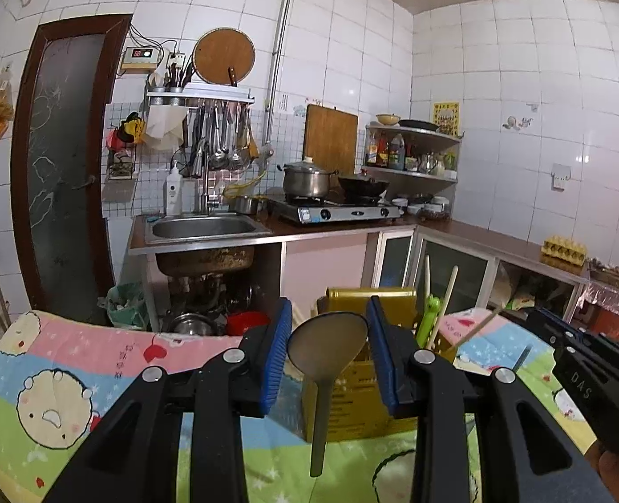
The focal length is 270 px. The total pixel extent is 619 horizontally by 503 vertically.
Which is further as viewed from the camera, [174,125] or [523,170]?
[523,170]

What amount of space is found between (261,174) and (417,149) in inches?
48.31

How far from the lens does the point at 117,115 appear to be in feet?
3.33

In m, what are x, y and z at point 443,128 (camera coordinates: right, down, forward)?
(1.074, -0.987, 1.866)

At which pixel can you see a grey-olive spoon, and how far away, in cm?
(326,346), 10.5 cm

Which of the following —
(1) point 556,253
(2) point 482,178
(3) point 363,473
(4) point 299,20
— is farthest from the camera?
(2) point 482,178

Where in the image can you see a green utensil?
(430, 319)

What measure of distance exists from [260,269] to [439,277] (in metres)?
1.03

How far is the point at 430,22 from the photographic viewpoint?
1665 millimetres

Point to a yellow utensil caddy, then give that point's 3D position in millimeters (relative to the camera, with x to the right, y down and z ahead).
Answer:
[364, 382], at (50, 124, 236)

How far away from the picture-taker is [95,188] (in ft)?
3.53

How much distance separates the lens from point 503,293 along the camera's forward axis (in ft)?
4.00

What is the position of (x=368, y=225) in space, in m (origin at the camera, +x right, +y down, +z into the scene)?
(0.308, -0.136, 1.419)

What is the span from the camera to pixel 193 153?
1278 millimetres

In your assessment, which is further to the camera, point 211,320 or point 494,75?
point 494,75

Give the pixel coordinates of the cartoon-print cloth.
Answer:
(83, 373)

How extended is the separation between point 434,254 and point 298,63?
146.9 centimetres

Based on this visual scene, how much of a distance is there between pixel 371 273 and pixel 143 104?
1551mm

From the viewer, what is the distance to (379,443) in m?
0.26

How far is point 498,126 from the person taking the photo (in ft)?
4.86

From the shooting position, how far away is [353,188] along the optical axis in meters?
1.55
